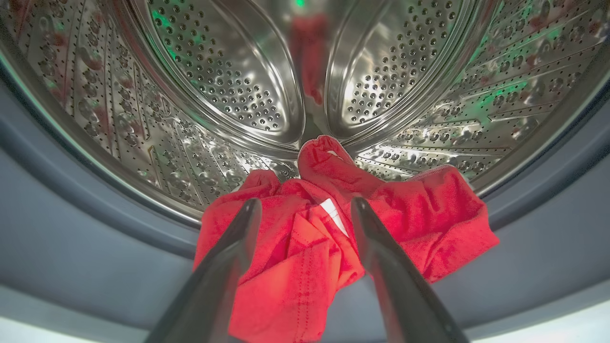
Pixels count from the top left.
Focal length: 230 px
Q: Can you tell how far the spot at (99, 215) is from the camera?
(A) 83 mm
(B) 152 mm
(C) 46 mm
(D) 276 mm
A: B
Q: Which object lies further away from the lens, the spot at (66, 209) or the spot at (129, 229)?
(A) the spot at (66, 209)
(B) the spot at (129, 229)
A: B
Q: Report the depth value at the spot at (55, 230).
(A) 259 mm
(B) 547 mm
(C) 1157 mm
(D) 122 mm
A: D
